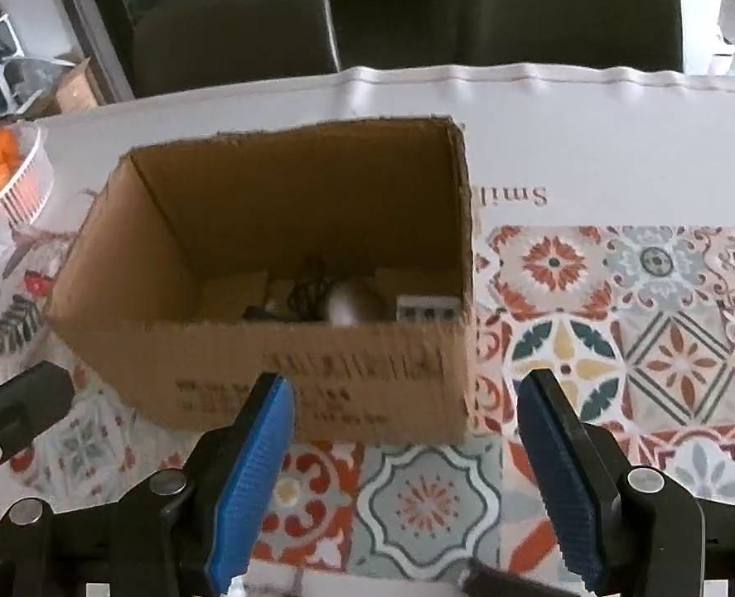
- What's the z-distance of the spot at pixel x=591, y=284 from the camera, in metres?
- approximately 0.378 m
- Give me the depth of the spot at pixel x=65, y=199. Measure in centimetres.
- approximately 58.2 cm
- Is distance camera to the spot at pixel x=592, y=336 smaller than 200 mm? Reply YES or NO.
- NO
